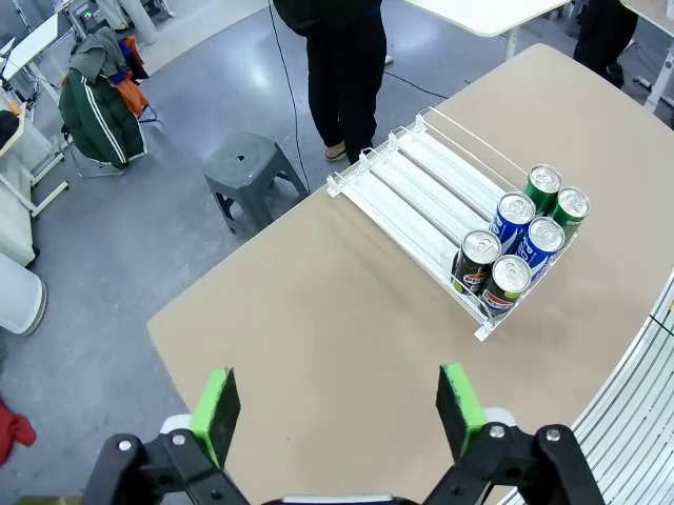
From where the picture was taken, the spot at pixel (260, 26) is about 8.7 feet away.
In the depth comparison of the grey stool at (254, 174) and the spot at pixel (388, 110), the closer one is the grey stool at (254, 174).
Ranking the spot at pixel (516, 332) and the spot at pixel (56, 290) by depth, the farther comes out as the spot at pixel (56, 290).
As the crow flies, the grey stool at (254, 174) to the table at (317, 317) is 3.0 feet.
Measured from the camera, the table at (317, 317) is 1.9 feet away.
